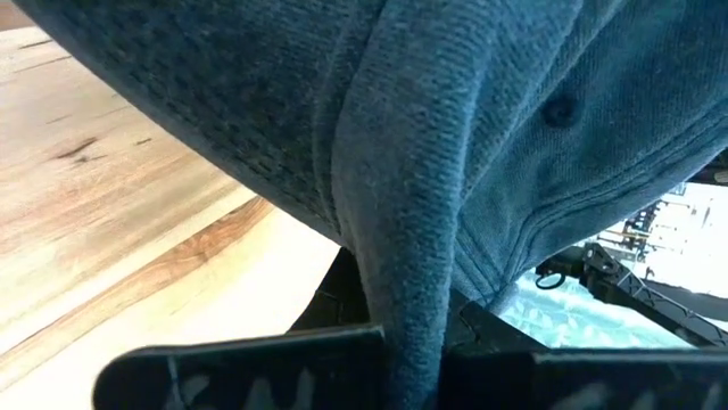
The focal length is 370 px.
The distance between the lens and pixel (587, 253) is 72 centimetres.
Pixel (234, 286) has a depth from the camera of 20 centimetres.
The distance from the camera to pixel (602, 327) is 194 centimetres.
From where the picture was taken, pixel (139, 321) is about 16 centimetres away.
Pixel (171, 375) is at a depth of 4 centimetres.
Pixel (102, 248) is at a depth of 15 centimetres.
